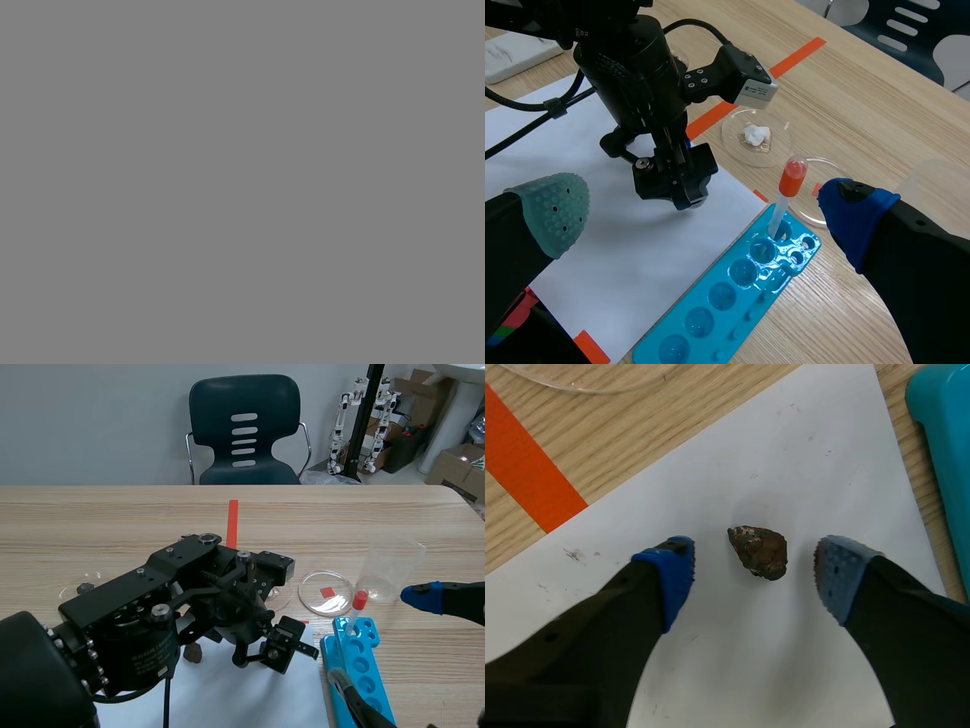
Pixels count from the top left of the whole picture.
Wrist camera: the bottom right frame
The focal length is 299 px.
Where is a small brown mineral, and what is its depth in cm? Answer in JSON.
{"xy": [760, 551], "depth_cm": 11.3}
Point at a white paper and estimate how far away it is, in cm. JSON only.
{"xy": [803, 463], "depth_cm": 11.9}
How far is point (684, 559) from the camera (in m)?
0.117
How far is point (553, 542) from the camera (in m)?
0.115
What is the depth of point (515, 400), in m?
0.097
